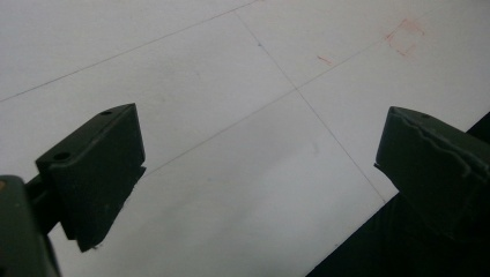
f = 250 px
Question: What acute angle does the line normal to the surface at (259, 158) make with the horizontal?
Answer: 90°.

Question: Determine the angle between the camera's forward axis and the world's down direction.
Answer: 23°.

